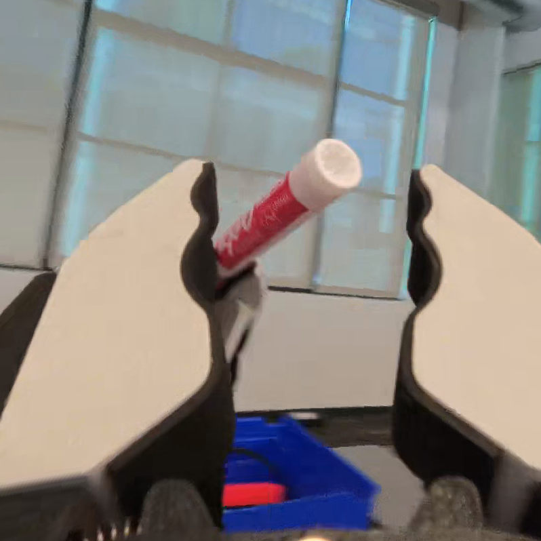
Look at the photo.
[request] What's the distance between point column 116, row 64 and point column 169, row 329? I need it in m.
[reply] That's roughly 3.138 m.
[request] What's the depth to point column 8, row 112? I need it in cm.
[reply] 271.3 cm or so.
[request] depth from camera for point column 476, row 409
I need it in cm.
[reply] Around 7.1 cm.
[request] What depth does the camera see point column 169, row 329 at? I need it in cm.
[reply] 8.5 cm from the camera.
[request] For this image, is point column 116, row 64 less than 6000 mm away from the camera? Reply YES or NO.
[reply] YES
